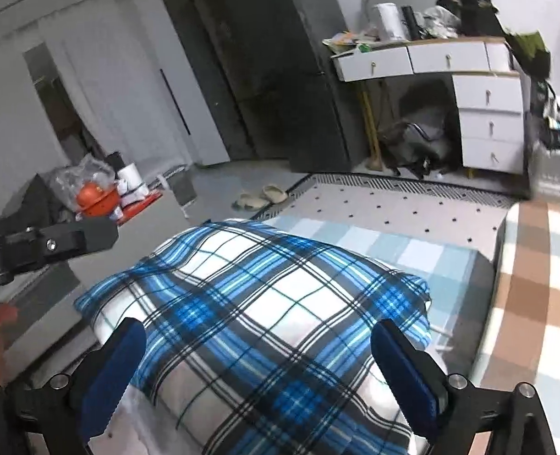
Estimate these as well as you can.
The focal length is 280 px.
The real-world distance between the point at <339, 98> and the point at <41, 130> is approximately 2.09 meters.
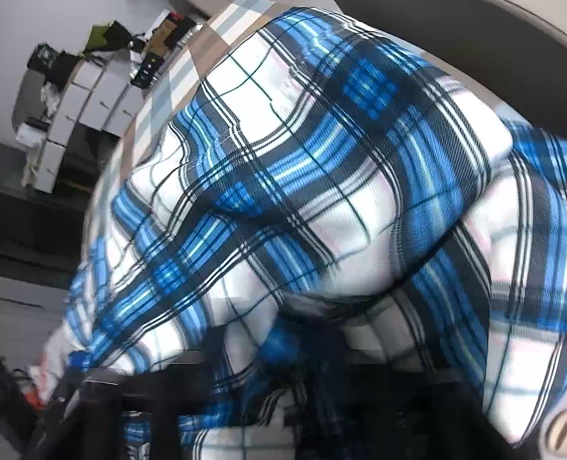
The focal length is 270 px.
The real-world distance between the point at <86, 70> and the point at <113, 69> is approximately 0.15 meters.
